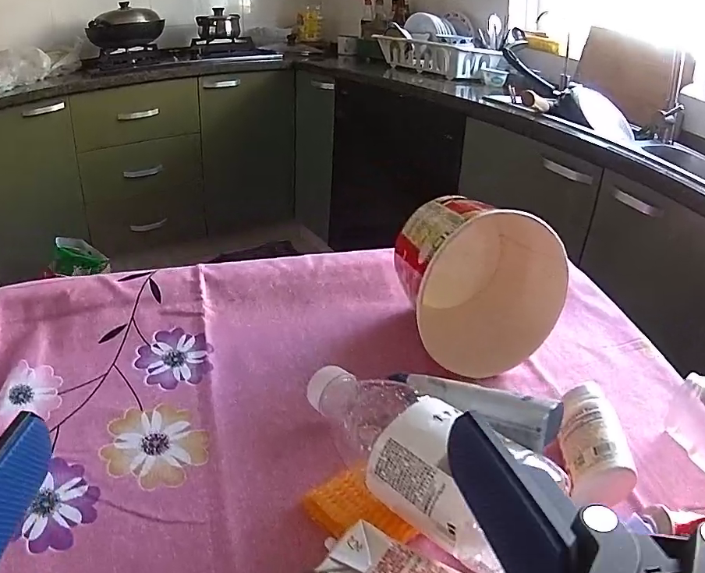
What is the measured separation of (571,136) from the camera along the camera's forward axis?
2.995 ft

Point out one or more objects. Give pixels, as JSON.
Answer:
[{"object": "clear water bottle", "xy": [416, 460]}]

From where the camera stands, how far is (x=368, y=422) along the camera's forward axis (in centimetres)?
25.5

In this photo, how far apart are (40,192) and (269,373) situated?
1505 millimetres

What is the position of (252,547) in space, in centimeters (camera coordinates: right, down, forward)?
(-4.9, 14.6, 23.6)

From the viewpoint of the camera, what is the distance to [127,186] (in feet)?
5.190

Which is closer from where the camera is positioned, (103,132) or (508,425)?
(508,425)

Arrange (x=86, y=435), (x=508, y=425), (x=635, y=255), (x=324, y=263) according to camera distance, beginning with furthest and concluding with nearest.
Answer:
(x=635, y=255)
(x=324, y=263)
(x=86, y=435)
(x=508, y=425)

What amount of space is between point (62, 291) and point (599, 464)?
0.449 meters

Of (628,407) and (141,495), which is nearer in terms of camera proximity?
(141,495)

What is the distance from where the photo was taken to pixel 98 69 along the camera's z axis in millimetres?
1494

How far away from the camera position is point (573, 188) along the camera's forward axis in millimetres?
948

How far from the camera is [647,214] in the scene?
810 mm

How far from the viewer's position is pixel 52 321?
36.2cm

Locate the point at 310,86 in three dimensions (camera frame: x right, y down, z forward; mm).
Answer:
(-132, -748, 1689)

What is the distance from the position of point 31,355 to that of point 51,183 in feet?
4.565

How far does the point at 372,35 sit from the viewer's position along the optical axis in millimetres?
1765

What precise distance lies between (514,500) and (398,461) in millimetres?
150
